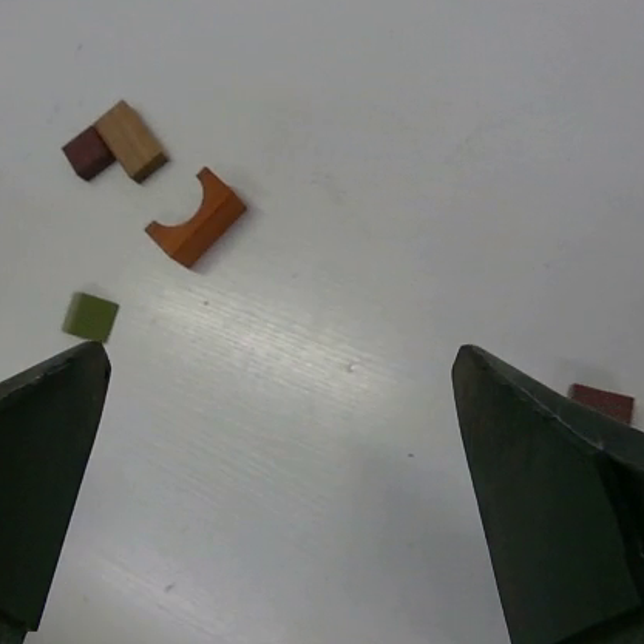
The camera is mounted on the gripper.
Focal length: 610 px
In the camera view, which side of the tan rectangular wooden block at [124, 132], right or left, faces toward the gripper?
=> Right
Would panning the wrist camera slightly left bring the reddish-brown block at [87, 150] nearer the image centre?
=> Yes
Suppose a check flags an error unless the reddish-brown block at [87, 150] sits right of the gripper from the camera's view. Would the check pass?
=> No
